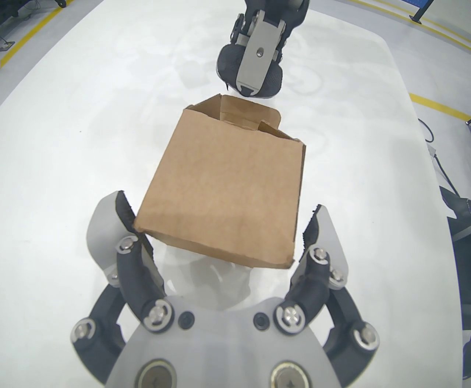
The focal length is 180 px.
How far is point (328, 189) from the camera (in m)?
0.197
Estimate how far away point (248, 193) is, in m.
0.094
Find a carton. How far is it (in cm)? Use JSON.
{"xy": [227, 173], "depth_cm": 9.8}
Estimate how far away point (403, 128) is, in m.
0.253
